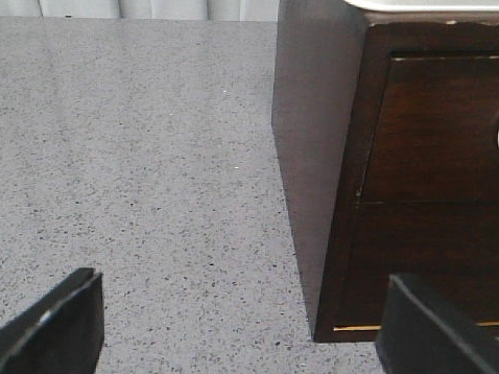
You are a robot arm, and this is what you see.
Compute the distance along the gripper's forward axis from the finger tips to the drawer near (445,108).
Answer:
~11.5 centimeters
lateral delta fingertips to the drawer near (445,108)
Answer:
8.6 centimeters right
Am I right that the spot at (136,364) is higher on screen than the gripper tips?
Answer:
no
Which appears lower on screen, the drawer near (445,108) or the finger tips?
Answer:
the finger tips
